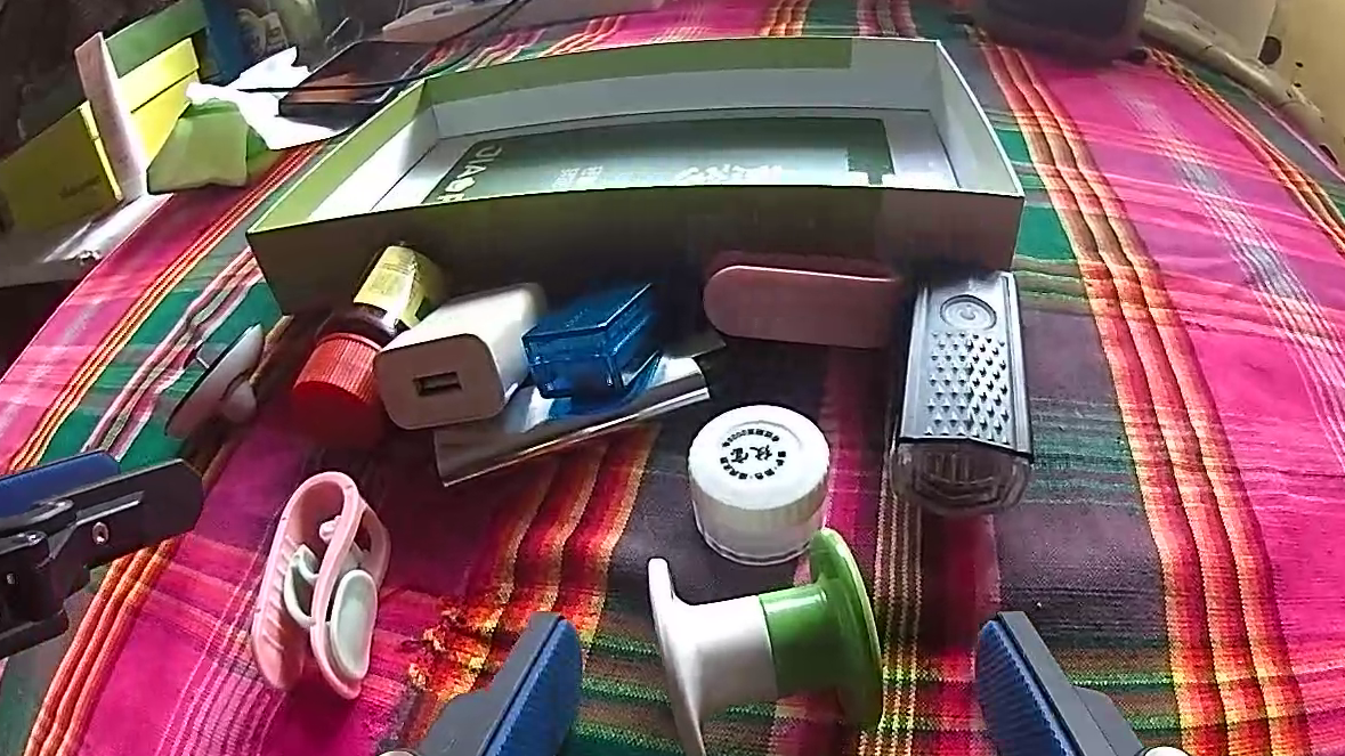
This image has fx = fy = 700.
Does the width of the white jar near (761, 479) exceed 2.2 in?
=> nope
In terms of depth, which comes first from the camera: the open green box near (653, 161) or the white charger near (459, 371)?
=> It's the white charger.
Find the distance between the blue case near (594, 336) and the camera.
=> Around 14.0 cm.
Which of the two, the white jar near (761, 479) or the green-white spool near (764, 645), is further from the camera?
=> It would be the white jar.
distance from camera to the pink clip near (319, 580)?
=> It's 11.3 cm away.
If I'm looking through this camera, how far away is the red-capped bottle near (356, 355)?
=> 14.5 cm.
